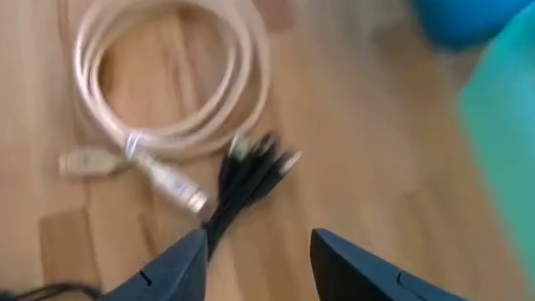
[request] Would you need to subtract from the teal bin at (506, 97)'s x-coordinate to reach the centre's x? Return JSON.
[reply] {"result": "yes"}
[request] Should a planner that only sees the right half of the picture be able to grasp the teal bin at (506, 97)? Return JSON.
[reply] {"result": "yes"}
